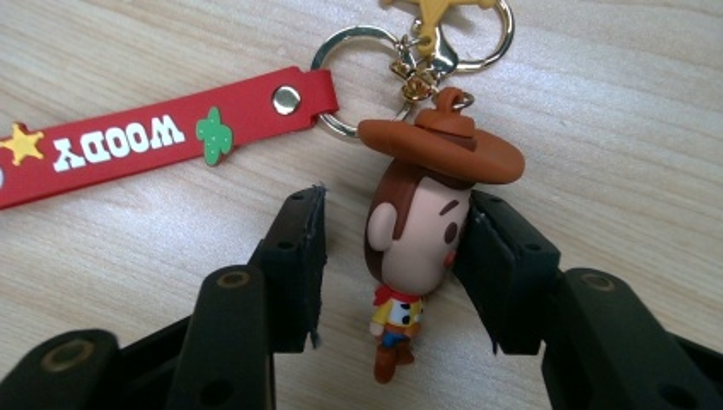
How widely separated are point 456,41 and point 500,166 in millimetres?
51

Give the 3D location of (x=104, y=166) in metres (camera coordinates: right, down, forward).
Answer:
(-0.068, -0.010, 0.098)

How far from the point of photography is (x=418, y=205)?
0.08 m

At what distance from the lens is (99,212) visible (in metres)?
0.11

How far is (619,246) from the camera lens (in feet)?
0.36

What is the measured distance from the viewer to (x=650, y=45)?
0.10 metres

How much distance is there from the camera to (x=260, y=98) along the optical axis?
0.10m

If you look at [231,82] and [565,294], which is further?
[231,82]

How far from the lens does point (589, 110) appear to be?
106 mm

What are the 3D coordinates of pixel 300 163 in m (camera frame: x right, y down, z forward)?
(-0.017, -0.012, 0.107)

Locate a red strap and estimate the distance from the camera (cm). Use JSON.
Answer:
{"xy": [135, 142], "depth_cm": 9.9}

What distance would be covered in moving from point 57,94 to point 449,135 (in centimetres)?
11.1

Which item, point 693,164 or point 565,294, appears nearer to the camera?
point 565,294

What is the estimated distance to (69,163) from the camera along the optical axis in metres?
0.10

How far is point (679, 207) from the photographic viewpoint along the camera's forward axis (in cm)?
10.8

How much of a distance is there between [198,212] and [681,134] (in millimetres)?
142

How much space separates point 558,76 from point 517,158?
0.05 metres
